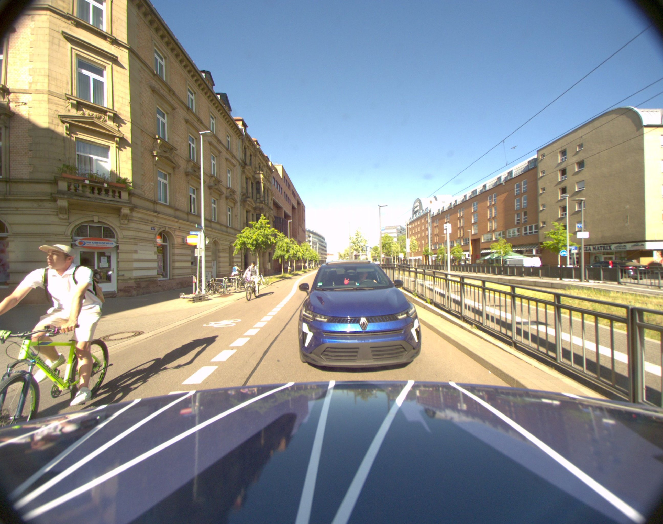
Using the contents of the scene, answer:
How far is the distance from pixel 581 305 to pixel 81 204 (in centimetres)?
2026

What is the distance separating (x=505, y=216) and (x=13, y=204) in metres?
61.1

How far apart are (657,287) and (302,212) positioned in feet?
223

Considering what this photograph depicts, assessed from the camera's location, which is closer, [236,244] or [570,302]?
[570,302]

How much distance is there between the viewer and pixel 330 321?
2983 mm

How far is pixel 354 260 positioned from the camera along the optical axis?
35121 mm

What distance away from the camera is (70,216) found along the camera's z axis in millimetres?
10343

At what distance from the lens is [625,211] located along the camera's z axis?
26.9 metres

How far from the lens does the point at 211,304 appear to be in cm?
1030

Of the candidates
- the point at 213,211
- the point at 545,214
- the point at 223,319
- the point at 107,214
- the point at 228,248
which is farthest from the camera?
the point at 545,214

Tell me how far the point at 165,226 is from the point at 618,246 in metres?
46.2

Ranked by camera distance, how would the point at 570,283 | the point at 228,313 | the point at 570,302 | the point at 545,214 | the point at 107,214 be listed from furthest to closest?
the point at 545,214 > the point at 570,283 > the point at 107,214 > the point at 570,302 > the point at 228,313

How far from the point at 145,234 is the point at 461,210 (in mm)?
68657

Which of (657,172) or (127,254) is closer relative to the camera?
(127,254)

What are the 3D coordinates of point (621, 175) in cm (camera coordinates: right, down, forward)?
(3373, -1044, 2723)

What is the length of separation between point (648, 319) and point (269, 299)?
41.5ft

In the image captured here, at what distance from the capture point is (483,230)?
53.7 meters

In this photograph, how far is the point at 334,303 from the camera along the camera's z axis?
364 cm

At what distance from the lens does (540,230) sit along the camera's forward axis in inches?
1499

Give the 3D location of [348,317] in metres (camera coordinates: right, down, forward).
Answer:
(0.20, 0.70, 3.05)

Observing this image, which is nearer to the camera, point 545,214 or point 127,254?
point 127,254

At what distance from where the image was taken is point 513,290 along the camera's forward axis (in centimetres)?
1239

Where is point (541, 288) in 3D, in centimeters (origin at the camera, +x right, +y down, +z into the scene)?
(1166, 132, 1304)
